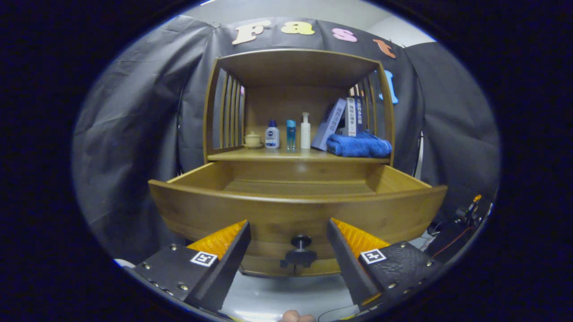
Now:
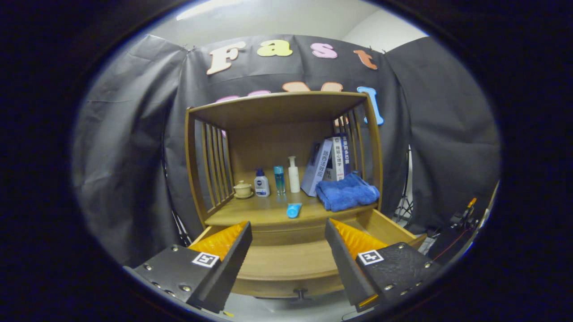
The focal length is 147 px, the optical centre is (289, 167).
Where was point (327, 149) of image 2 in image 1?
[341, 107]
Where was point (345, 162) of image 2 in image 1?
[358, 121]
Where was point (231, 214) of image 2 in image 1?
[237, 154]
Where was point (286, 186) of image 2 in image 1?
[297, 142]
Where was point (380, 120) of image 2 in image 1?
[395, 100]
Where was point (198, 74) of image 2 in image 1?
[224, 44]
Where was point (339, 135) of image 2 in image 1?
[353, 97]
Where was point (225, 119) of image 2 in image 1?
[247, 73]
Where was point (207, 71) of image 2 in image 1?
[233, 42]
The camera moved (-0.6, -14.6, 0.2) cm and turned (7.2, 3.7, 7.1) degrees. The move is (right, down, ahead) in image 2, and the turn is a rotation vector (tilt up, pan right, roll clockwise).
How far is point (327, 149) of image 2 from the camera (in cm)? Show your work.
Match in image 1: (341, 107)
Lens distortion: too large to triangulate
Depth by eye ≈ 54.9 cm
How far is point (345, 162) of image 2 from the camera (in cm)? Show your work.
Match in image 1: (358, 121)
Lens distortion: too large to triangulate
Depth by eye ≈ 55.4 cm
